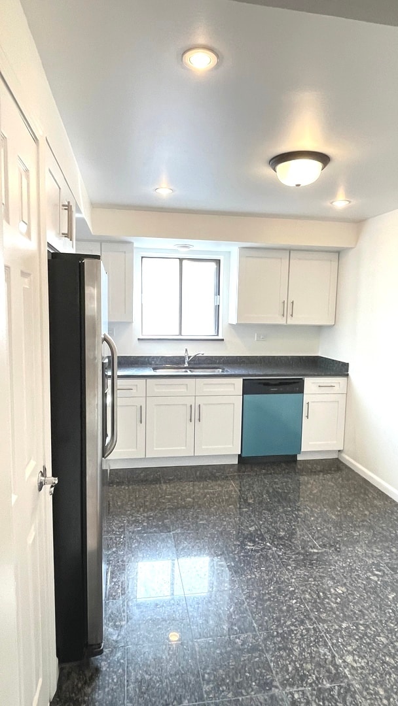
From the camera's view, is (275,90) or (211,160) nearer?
(275,90)

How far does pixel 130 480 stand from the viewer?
3646 millimetres

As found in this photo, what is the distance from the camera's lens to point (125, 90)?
165 cm

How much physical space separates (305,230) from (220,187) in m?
1.30

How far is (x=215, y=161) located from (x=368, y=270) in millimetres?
2033

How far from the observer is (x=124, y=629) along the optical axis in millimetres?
1950

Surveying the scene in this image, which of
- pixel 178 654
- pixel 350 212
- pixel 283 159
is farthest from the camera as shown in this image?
pixel 350 212

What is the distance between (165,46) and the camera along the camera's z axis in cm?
137

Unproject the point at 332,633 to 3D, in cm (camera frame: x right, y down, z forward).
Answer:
(62, 131, 195)

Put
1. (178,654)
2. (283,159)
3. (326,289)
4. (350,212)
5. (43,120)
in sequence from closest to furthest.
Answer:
(43,120) < (178,654) < (283,159) < (350,212) < (326,289)

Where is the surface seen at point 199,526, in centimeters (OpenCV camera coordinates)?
(0, 120, 289)

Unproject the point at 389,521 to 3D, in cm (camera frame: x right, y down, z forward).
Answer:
(137, 122, 303)

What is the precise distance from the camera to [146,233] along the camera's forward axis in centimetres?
367

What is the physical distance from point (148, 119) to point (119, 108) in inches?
6.0

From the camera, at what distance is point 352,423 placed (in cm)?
409

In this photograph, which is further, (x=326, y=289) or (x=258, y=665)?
(x=326, y=289)

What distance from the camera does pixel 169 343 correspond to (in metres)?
4.47

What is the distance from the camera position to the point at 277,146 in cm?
217

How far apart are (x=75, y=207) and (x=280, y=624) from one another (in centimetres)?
251

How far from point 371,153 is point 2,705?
2593 millimetres

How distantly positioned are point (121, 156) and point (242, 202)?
1.23 metres

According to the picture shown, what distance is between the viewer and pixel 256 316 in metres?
4.23

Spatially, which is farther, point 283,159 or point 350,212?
point 350,212
